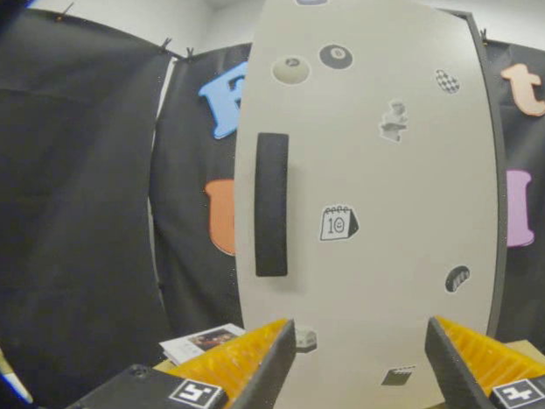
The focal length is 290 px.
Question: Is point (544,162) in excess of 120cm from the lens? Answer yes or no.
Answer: No.

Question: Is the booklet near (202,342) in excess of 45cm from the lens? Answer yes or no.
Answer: Yes.

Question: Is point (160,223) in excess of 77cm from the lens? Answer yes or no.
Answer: Yes.

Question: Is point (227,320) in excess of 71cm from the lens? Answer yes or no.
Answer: Yes.

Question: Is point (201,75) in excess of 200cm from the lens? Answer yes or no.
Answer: No.

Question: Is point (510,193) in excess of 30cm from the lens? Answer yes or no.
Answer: Yes.

